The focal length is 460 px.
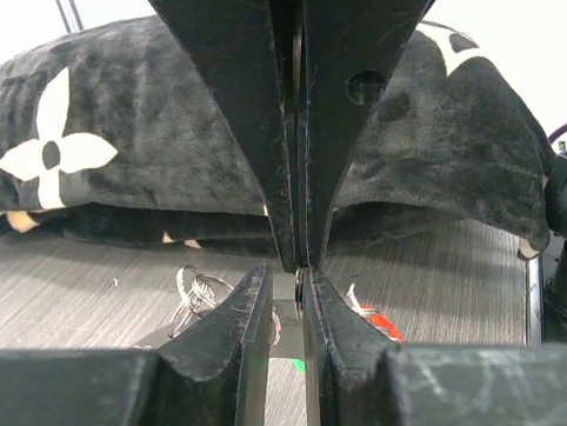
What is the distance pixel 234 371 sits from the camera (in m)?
0.069

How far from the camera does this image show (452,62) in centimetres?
34.6

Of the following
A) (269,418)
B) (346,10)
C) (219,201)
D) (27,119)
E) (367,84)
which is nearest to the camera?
(346,10)

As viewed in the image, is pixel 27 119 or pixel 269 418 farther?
pixel 27 119

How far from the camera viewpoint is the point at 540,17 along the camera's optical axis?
1.780ft

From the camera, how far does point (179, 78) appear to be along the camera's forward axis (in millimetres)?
423

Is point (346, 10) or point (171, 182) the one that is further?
point (171, 182)

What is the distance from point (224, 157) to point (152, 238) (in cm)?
13.8

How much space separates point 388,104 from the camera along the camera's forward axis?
13.99 inches

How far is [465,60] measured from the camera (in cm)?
34.8

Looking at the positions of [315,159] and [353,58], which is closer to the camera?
[353,58]

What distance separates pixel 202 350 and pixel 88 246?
0.512 meters

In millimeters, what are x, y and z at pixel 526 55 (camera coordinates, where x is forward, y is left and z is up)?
(573, -305, 197)

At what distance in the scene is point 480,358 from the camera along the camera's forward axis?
3.4 centimetres

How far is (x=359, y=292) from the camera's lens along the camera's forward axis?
43.5 centimetres

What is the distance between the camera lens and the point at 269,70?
0.306ft

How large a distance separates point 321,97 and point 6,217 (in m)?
0.519

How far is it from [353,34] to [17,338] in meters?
0.469

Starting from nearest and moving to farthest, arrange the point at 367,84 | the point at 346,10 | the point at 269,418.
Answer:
the point at 346,10
the point at 367,84
the point at 269,418

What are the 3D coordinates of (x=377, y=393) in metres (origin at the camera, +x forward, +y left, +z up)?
(0.043, -0.009, -0.017)

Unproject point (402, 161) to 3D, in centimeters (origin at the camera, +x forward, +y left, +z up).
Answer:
(34.5, -9.0, 3.8)

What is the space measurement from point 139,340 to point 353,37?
39.4 cm

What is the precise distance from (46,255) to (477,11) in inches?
23.42
